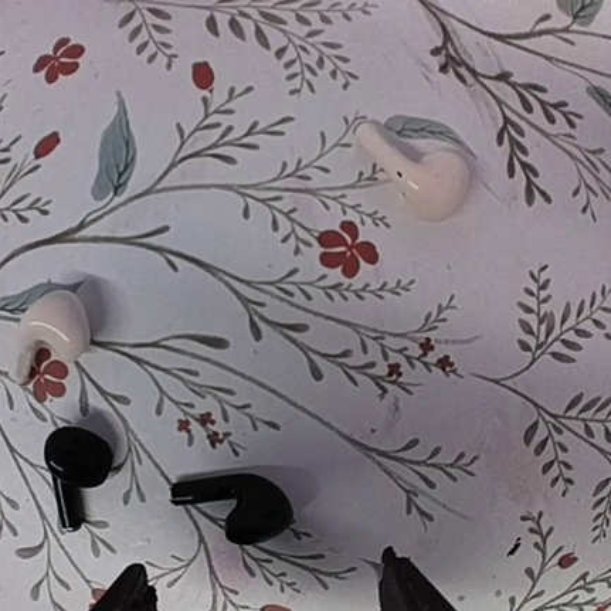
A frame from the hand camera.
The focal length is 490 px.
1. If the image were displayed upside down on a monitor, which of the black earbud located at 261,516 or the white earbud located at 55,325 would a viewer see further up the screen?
the black earbud
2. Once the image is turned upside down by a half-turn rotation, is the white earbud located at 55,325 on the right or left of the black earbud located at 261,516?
right
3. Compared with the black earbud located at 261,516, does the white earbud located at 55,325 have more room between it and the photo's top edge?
no
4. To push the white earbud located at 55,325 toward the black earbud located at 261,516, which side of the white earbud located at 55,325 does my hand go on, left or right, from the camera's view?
left
